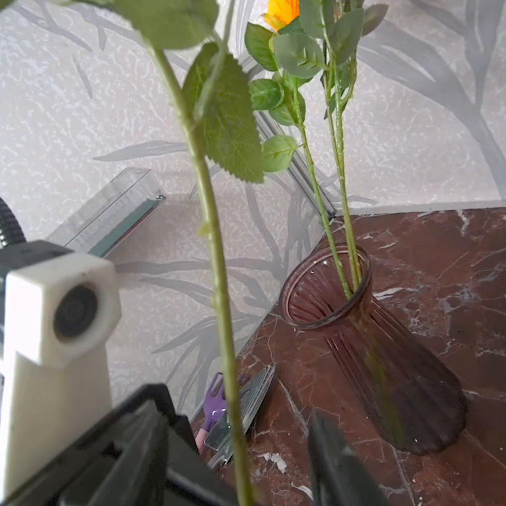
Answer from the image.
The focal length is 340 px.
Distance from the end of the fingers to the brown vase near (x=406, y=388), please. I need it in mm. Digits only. 310
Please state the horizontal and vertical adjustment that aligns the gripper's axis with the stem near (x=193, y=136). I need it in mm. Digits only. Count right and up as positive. (-10, 67)
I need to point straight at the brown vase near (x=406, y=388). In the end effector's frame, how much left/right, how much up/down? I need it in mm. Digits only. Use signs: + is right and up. (173, -191)
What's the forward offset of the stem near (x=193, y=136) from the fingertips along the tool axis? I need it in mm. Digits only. 33
